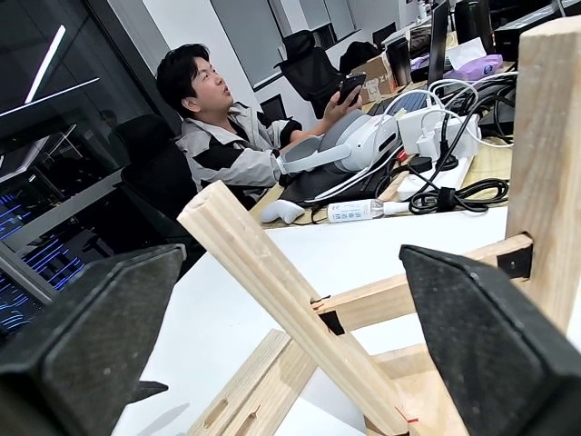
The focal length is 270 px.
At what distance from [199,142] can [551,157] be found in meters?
0.905

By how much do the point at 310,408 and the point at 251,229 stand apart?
0.206 metres

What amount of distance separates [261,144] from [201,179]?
26.3 cm

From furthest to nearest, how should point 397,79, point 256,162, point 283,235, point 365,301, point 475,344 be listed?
1. point 397,79
2. point 256,162
3. point 283,235
4. point 365,301
5. point 475,344

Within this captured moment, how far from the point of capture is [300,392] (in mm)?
282

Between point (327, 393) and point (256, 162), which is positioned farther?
point (256, 162)

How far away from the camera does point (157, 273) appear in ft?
0.265

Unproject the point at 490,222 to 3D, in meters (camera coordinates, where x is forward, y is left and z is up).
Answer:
(0.351, -0.255, 0.014)

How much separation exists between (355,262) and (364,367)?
0.222 meters

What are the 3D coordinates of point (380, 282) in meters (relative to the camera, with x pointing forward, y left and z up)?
(0.167, -0.055, -0.030)

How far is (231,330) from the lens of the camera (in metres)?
0.406

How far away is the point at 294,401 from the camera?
277mm

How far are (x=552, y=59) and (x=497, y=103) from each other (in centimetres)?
56.3

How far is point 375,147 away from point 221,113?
0.599m

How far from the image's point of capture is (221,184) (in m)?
0.156

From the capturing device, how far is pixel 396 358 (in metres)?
0.242

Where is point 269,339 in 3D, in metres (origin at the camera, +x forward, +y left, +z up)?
(0.332, 0.025, -0.126)

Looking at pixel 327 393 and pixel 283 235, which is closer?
pixel 327 393

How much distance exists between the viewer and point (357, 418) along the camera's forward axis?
24.1 centimetres

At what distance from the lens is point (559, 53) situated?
104mm

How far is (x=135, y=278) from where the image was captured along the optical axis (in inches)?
2.78

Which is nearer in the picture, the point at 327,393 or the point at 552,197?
the point at 552,197

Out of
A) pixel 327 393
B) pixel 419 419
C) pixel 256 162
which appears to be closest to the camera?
pixel 419 419
